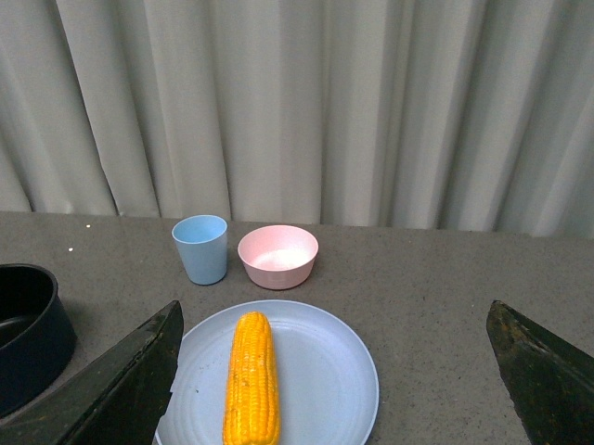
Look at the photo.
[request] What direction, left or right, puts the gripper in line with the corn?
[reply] left
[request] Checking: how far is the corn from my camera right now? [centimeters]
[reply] ~35 centimetres
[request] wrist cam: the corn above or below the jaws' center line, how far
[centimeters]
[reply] 23 centimetres down
